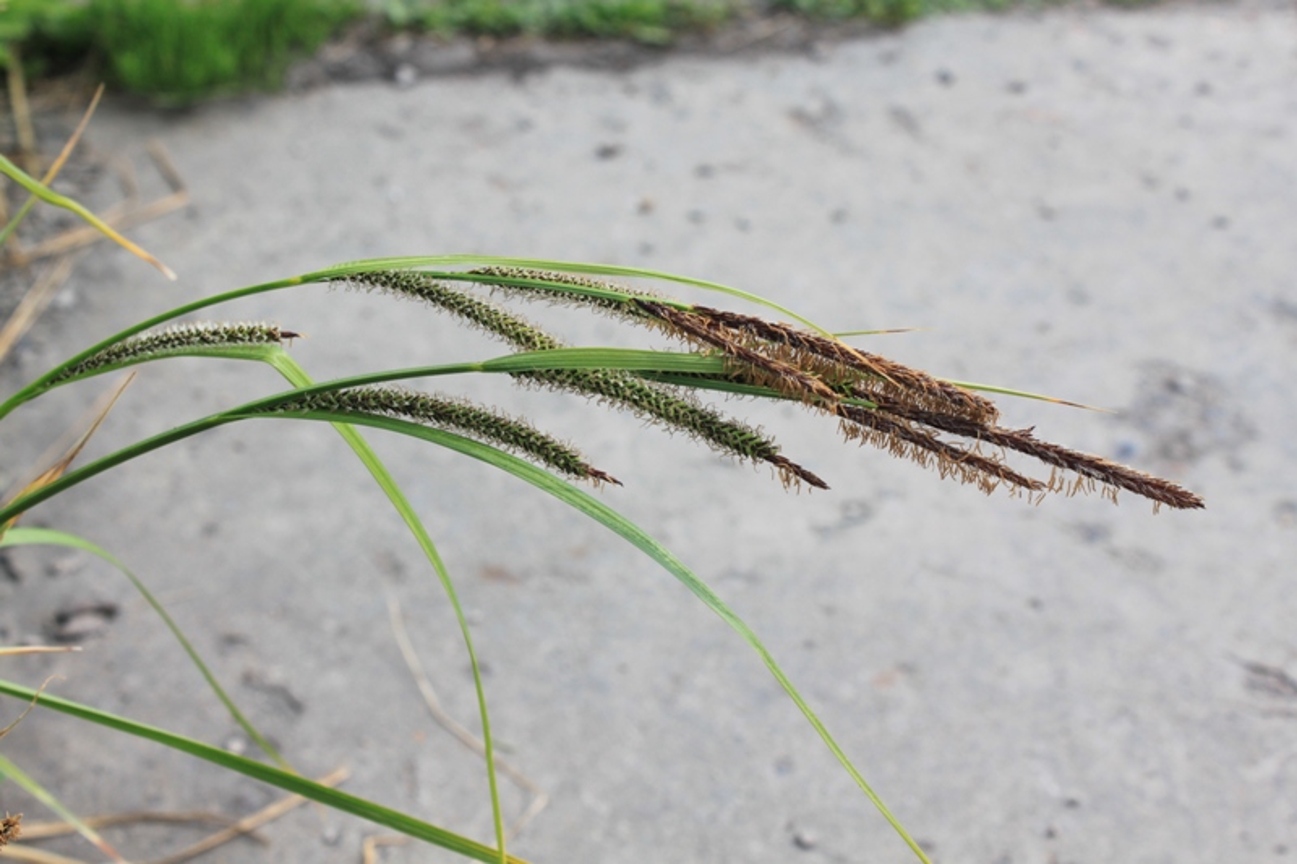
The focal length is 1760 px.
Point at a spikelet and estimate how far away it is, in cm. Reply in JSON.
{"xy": [595, 378], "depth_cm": 27.9}
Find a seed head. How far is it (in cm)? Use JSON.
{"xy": [177, 344], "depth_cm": 30.1}
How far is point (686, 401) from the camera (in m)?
0.280
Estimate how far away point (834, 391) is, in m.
0.274
